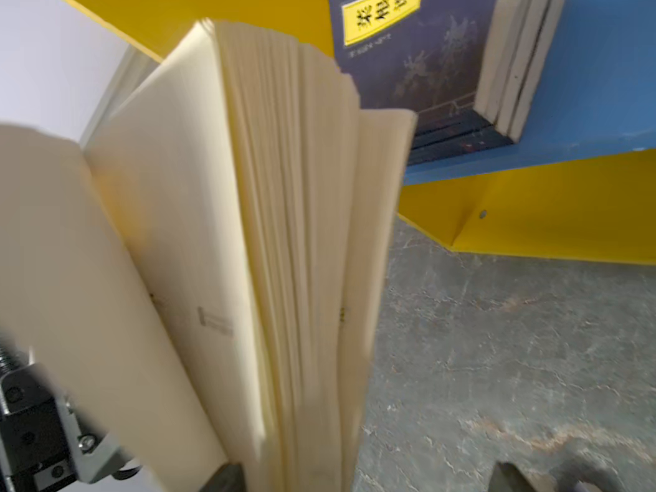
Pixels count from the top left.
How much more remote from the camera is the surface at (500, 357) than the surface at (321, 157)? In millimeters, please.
250 millimeters.
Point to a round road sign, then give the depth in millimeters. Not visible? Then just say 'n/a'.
n/a
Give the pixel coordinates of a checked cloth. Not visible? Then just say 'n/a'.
n/a
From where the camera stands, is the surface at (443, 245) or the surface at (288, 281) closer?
The surface at (288, 281).
